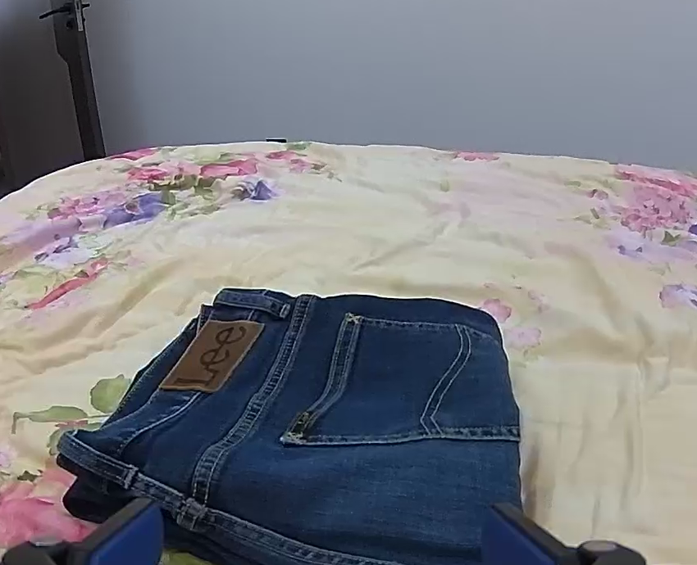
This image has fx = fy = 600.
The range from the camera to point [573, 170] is 2.9 feet.
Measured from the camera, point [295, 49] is 6.9 feet away.
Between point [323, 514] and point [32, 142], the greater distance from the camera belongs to point [32, 142].
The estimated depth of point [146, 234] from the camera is 2.4 feet.
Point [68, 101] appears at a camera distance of 7.4 feet.
